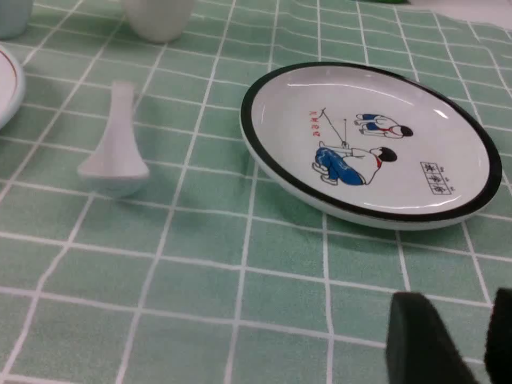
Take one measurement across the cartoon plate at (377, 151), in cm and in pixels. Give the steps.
Actual size ≈ 18.6 cm
Edges: (242, 104), (497, 189)
Size in pixels = √((497 - 242)² + (189 - 104)²) = 269 px
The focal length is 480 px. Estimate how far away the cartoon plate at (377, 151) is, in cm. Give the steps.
Distance = focal length × actual size / size in pixels = 480 × 18.6 / 269 = 33.2 cm
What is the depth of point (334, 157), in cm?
35.3
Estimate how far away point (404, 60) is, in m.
0.50
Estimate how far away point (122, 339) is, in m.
0.23
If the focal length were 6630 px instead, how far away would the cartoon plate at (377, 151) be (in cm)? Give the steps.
Distance = focal length × actual size / size in pixels = 6630 × 18.6 / 269 = 458.4 cm
